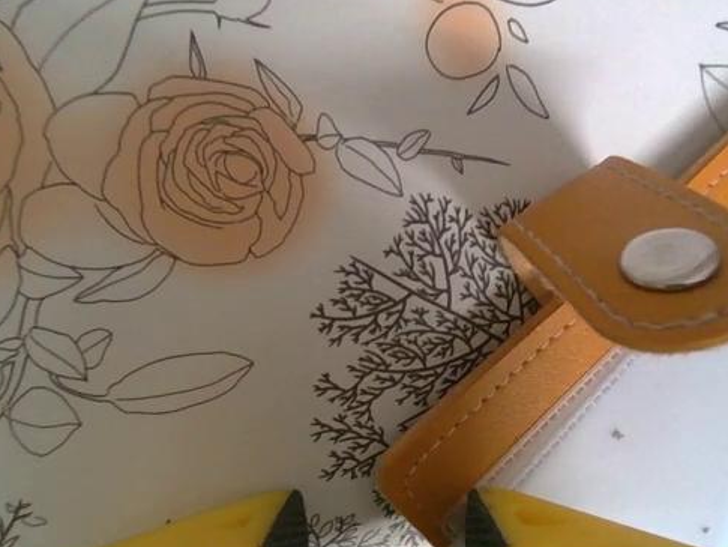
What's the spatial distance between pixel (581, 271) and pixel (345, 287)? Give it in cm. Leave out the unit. 3.7
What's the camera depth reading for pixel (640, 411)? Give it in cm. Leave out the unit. 9.6
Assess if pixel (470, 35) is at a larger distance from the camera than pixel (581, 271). Yes
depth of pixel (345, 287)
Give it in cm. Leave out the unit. 9.0
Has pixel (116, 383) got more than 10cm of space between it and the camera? No
